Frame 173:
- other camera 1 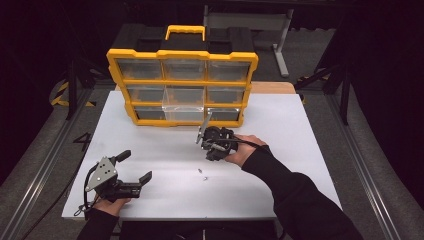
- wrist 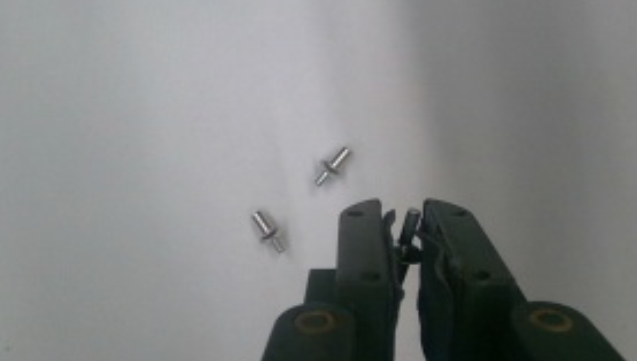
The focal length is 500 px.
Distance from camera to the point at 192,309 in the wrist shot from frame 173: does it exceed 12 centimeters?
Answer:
yep
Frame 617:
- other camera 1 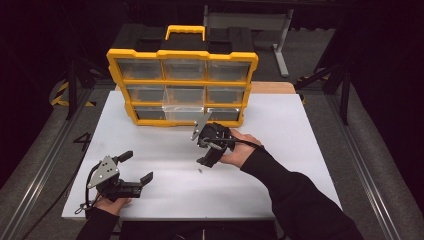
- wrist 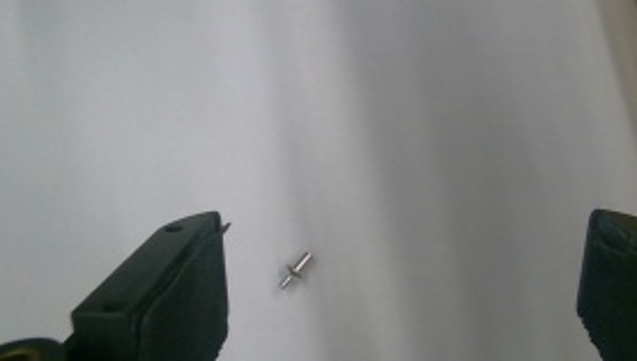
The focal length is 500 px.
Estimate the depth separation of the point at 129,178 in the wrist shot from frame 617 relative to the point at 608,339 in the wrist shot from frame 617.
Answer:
12 centimeters
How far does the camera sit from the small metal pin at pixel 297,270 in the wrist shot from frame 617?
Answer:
19 centimeters
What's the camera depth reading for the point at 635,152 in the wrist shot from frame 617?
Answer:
21 centimeters
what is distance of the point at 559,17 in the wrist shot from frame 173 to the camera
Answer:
18 centimeters
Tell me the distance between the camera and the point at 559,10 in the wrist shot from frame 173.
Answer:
18 centimeters
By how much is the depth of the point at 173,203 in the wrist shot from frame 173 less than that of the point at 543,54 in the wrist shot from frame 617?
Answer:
4 centimeters
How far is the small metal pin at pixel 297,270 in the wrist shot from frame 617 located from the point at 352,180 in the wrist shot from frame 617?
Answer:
4 centimeters
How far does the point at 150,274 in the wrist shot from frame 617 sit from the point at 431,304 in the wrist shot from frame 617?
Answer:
14 centimeters
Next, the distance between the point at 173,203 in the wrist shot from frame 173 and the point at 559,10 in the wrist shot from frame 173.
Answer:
16 centimeters
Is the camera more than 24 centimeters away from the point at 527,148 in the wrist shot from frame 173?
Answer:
nope
